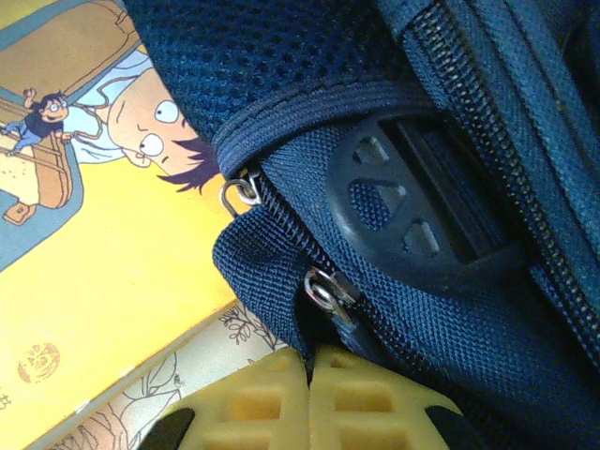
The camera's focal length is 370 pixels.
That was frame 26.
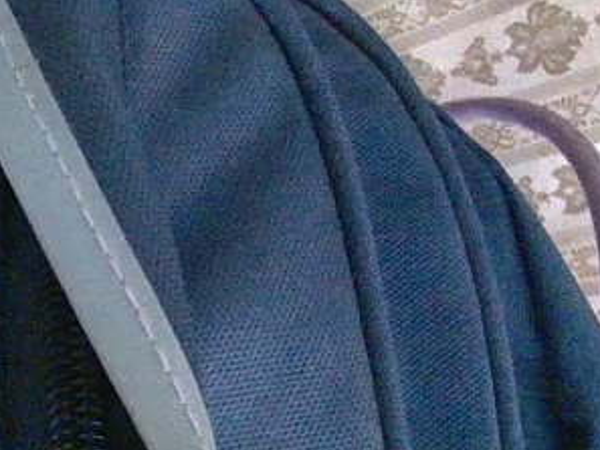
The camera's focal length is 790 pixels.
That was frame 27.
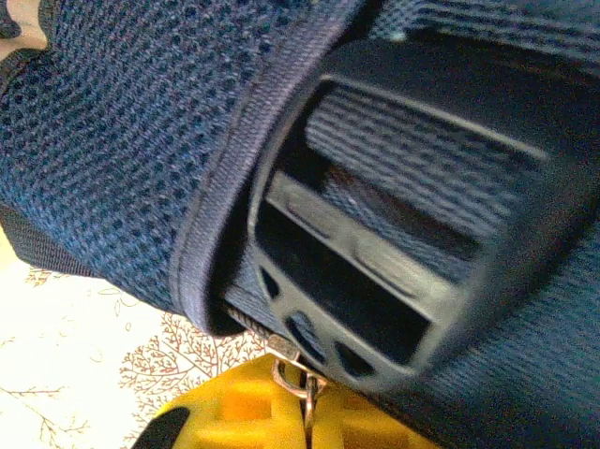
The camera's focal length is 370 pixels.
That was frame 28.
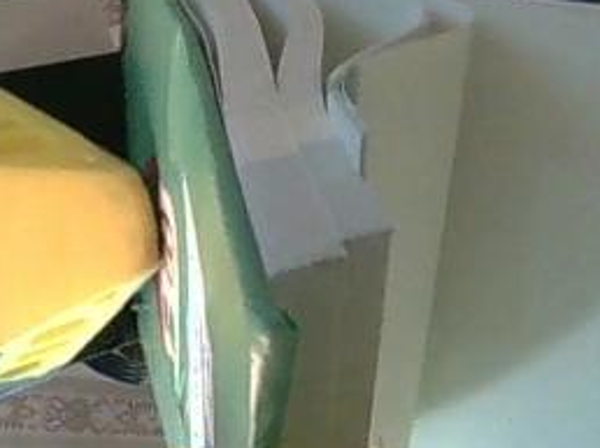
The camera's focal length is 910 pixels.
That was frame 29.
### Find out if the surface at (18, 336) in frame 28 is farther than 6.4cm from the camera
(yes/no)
yes

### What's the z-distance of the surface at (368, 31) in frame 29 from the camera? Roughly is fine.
13cm

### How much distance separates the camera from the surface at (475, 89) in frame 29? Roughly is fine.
14cm

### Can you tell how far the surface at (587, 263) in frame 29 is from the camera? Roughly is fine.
15cm

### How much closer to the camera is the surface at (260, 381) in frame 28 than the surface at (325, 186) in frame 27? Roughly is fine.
5cm

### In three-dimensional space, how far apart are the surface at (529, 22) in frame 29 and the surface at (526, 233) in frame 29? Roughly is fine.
3cm

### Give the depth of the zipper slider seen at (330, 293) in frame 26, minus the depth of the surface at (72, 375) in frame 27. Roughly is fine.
-2cm

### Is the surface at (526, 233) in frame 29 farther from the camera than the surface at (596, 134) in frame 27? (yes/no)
no

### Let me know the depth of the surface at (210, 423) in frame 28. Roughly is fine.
6cm

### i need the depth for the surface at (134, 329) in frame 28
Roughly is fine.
13cm

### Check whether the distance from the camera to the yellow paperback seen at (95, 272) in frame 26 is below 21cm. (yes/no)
yes

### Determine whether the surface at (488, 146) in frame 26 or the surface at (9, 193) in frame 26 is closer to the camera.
the surface at (488, 146) in frame 26

